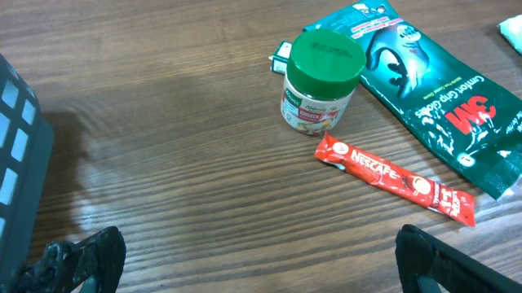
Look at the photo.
Operator: If the lid is dragged toward the small red-and-white packet near (450, 202), which side of the lid trails, left or right?
Options: left | right
Robot: left
Operator: Which side of the small red-and-white packet near (450, 202) needs a block so the lid can't slide sideways into it, left or right, from the camera's view?
Options: left | right
Robot: left
Operator: Tearing strips off a print of this image starting at its bottom, which of the lid or the small red-and-white packet near (450, 202) is torn away first?
Options: the lid | the small red-and-white packet
Robot: the small red-and-white packet
